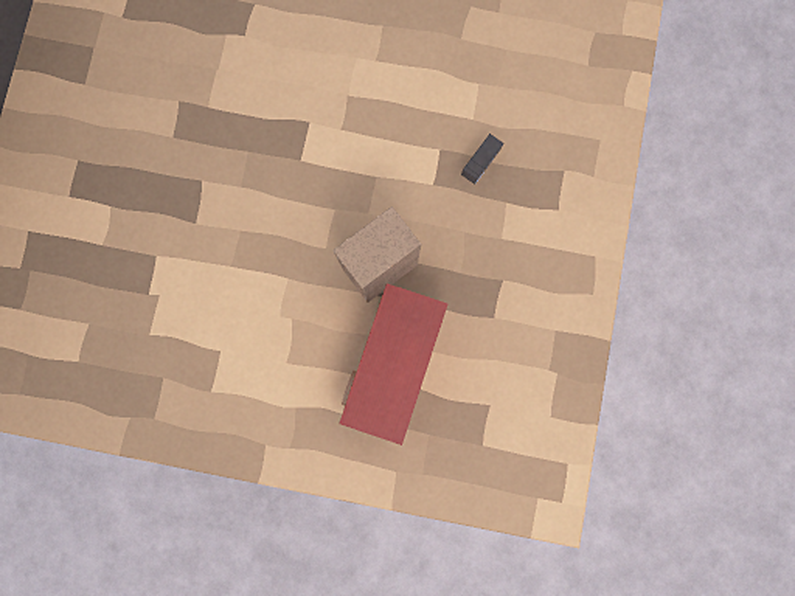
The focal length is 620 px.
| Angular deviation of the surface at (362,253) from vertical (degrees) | 90 |
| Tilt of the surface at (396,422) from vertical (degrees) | 90 |
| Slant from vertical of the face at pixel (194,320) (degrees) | 90 |
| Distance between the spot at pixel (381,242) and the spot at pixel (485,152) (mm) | 215 |
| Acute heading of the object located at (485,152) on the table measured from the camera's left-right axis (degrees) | 54 |
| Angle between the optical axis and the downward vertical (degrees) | 7 |
